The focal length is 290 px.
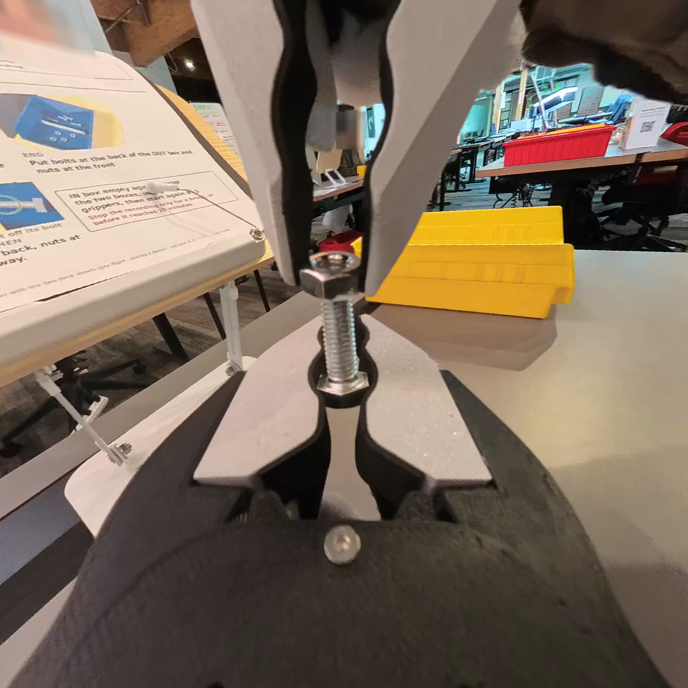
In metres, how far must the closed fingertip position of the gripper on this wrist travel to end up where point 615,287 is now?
0.500

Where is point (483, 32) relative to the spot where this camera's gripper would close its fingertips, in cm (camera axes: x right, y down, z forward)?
(2.5, -4.7, -9.0)

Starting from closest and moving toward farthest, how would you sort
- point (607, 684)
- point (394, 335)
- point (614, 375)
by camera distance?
point (607, 684) → point (394, 335) → point (614, 375)

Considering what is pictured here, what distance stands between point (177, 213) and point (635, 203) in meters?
2.629

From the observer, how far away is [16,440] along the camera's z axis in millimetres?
1420

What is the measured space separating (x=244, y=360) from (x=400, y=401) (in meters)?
0.357

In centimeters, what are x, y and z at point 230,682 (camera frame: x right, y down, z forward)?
(-1.4, 4.3, 3.6)

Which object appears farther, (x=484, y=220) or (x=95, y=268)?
(x=484, y=220)

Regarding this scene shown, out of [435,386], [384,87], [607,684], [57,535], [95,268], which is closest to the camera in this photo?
[607,684]

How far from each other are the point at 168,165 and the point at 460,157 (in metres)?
5.697

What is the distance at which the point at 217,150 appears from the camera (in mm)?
299

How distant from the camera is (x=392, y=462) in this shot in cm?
6.6

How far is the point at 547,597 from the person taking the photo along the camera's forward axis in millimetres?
43

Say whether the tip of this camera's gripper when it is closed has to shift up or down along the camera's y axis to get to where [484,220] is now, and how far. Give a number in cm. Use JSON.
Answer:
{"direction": "up", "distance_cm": 21.0}

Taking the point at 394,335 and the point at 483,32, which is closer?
the point at 483,32

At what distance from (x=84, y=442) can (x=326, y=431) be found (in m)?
0.381

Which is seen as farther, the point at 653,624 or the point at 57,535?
the point at 57,535

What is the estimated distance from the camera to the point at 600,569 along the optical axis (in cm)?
4.9

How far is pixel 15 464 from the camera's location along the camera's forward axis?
1292 millimetres

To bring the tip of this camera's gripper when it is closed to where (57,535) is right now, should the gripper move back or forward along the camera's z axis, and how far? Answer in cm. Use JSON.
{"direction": "forward", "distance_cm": 9.3}

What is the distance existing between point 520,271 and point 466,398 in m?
0.350

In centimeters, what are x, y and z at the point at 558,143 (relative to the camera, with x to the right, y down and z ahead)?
(96.8, -90.5, 130.0)

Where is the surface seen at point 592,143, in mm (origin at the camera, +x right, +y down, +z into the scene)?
(1075, -868, 1248)

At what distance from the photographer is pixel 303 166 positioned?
7.4 centimetres

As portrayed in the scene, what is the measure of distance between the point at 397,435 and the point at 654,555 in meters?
0.222

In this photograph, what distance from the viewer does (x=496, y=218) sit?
0.508 meters

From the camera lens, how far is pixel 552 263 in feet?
1.115
